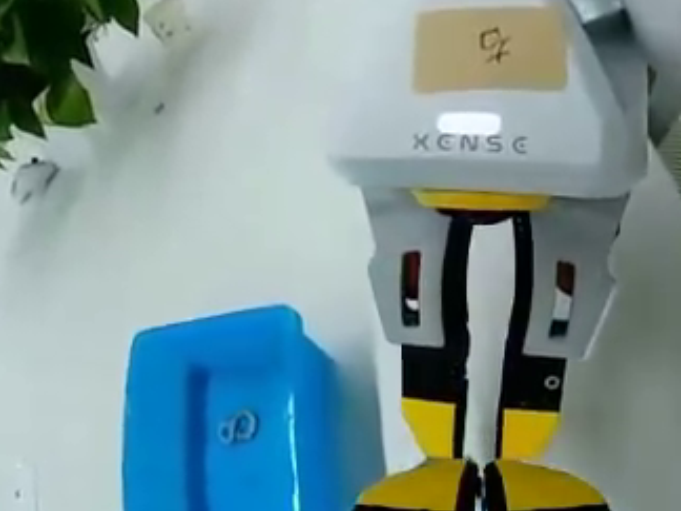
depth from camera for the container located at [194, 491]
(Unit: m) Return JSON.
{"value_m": 0.242}
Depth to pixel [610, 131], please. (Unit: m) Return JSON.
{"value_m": 0.059}
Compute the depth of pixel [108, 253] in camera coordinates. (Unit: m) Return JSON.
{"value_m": 0.405}
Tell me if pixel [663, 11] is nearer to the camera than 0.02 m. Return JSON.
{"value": false}
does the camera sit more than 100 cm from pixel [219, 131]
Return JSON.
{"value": false}
